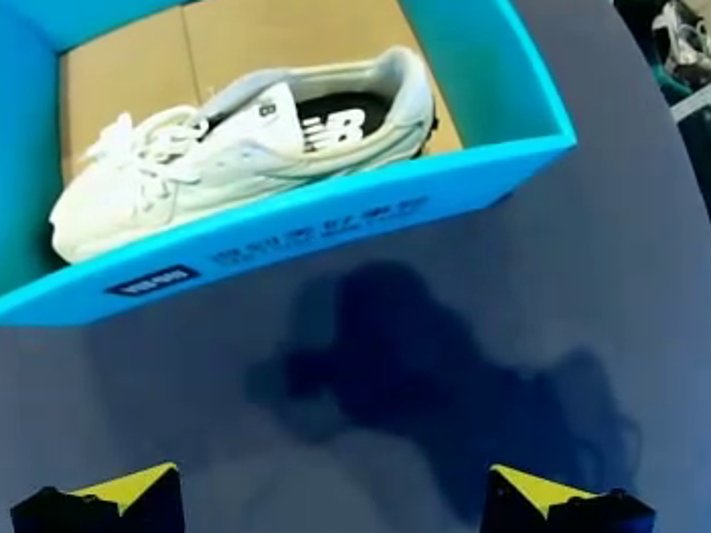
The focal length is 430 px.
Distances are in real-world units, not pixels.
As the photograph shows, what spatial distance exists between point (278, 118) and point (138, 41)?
0.803ft

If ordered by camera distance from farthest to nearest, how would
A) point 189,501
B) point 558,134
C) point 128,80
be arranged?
point 128,80 → point 189,501 → point 558,134

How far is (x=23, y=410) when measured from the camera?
0.29 metres

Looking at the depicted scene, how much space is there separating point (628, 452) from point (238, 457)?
1.245 ft

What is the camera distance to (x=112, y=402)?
0.30m

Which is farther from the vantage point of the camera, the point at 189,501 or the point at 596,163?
the point at 596,163

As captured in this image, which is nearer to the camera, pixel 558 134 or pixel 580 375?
pixel 558 134

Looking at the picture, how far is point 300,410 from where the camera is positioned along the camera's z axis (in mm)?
318

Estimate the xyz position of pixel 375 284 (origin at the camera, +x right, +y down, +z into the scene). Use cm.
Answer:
(1.6, 1.4, 33.7)

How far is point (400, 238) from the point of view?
344 mm

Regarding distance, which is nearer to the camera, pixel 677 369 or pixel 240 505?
pixel 240 505

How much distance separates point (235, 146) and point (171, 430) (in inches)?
9.13

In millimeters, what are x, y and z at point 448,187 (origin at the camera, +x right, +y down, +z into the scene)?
(55, -48, 247)

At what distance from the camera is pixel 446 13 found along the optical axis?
0.30 meters

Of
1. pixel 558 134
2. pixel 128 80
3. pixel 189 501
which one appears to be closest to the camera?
pixel 558 134

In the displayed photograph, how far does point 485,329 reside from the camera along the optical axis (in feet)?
1.12

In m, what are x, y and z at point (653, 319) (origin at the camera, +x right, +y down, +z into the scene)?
(0.308, 0.044, 0.360)

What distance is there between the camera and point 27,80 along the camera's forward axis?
0.891ft

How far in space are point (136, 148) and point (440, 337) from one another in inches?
10.43

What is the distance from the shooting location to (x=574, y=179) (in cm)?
37.0

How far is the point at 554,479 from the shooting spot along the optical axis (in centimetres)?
32.8

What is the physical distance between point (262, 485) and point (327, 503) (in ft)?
0.18

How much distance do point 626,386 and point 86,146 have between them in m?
0.56
